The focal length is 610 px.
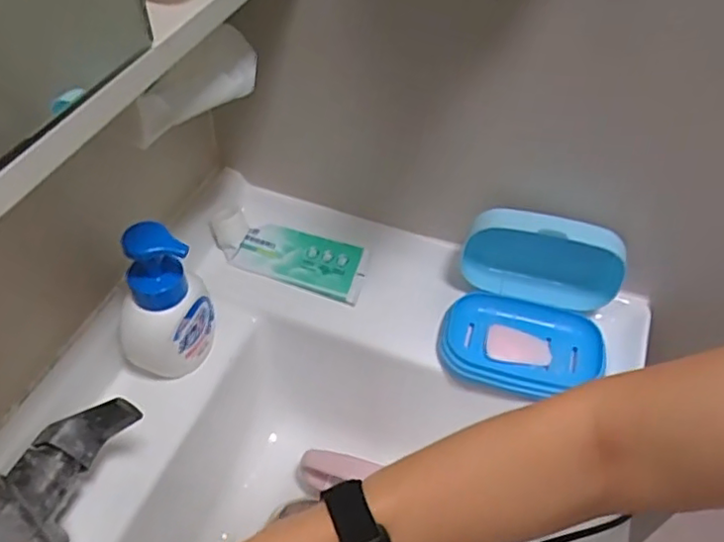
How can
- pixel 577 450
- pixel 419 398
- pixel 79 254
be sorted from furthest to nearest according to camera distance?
pixel 419 398, pixel 79 254, pixel 577 450

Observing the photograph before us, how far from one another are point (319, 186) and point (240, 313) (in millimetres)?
183

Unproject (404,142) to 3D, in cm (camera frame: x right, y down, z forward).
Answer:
(4.3, -13.1, 62.7)

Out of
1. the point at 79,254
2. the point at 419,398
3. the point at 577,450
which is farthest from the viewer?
the point at 419,398

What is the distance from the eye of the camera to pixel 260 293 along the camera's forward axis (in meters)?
0.64

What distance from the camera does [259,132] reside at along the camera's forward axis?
25.52 inches

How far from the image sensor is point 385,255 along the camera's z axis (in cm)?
64.4

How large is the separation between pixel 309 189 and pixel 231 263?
0.14 meters

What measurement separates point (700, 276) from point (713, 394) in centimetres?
43.9

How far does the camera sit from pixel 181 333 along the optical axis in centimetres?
53.3

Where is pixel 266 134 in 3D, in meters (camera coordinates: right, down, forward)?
(-0.101, -0.145, 0.651)

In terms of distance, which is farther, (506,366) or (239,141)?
(239,141)

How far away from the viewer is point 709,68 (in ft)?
1.57

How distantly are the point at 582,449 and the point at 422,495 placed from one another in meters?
0.09

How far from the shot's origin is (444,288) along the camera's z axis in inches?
25.21

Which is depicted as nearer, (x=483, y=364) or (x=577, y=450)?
(x=577, y=450)

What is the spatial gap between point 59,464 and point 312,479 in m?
0.24

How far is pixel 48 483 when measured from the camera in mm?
432

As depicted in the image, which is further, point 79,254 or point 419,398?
point 419,398

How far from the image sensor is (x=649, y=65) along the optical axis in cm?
47.6

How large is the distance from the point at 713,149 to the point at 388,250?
1.047ft

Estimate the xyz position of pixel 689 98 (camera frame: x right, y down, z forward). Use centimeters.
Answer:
(27.4, -14.4, 51.3)

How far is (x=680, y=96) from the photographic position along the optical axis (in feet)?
1.68
